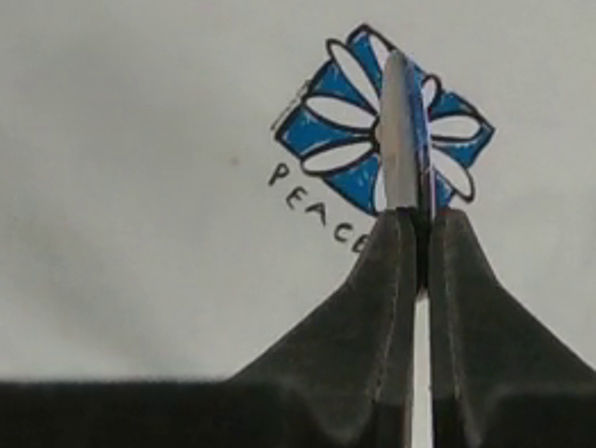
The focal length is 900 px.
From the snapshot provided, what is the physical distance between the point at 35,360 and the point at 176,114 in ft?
0.312

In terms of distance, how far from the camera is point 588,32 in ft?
1.344

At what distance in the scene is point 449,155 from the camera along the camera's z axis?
1.211 ft

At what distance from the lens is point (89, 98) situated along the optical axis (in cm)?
32.1

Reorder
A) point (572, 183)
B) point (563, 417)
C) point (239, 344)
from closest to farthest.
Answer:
point (563, 417)
point (239, 344)
point (572, 183)

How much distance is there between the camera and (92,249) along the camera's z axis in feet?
1.022

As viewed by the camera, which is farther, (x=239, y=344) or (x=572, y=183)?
(x=572, y=183)

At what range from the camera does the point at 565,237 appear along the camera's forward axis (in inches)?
14.94

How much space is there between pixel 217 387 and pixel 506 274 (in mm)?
342

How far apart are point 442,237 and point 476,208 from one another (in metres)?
0.249

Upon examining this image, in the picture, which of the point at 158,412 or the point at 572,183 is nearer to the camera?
the point at 158,412

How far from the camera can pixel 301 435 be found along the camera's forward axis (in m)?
0.041

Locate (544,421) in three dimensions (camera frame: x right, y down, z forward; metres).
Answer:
(0.009, 0.007, 0.034)

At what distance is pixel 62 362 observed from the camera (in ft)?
0.996

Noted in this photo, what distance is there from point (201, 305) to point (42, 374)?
0.054 metres

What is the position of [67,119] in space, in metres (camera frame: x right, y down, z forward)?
(-0.078, -0.036, 0.317)

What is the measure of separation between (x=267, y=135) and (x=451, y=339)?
0.258m

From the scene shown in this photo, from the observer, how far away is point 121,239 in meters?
0.316

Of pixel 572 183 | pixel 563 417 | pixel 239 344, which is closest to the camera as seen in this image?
pixel 563 417

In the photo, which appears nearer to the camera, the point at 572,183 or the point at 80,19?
the point at 80,19

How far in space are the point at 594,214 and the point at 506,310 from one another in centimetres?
30.9

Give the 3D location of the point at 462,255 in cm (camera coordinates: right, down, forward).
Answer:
(2.2, 0.4, 11.8)

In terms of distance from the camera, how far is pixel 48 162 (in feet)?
1.025
